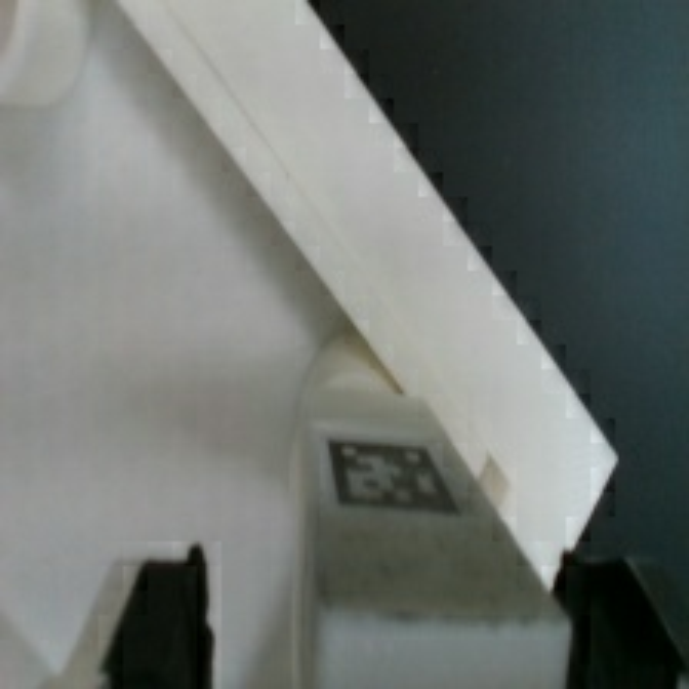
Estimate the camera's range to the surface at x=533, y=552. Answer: 12.7 centimeters
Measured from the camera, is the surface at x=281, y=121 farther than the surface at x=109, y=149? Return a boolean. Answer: false
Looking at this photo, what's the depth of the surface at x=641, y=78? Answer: 13.7 centimeters
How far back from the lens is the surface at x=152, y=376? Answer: 14.9 centimeters
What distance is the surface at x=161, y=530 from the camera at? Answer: 15.6 centimeters
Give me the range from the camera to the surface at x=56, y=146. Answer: 14.1 centimeters
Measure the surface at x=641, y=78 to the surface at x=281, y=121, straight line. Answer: 10.2 centimeters
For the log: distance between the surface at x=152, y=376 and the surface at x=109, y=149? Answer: 3.9 centimeters
